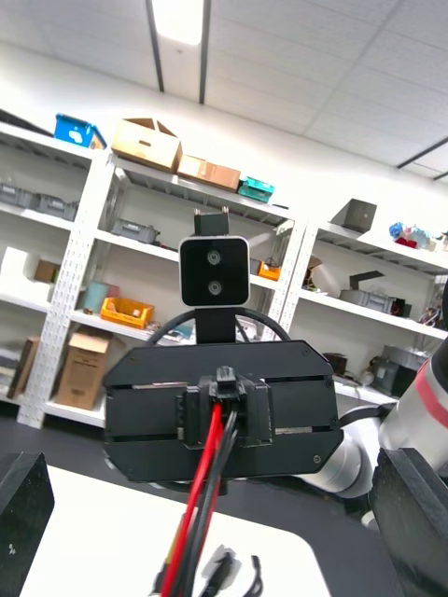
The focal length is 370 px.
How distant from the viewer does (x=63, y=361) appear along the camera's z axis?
7.931 ft

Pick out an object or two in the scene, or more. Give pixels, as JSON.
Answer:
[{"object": "red wire", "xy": [195, 492]}]

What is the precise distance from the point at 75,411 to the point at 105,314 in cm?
63.5

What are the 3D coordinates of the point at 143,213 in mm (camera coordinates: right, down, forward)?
(-599, -650, 2828)

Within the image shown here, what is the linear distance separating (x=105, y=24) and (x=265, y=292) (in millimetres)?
2056

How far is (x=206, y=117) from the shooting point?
2.90 meters

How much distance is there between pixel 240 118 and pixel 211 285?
3.07 metres

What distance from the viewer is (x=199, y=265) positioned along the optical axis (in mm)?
218

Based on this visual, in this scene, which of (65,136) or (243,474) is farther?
(65,136)

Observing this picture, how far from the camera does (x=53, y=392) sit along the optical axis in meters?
2.42

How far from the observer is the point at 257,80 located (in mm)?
2444

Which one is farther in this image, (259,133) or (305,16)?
(259,133)

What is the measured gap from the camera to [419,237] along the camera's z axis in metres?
2.60

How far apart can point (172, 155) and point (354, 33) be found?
1164 millimetres

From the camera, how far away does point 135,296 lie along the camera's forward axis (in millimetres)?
2801

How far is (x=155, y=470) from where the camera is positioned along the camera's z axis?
0.17m

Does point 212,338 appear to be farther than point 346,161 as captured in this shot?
No

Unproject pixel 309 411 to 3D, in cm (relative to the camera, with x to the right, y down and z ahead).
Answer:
(4.4, 5.7, 18.2)
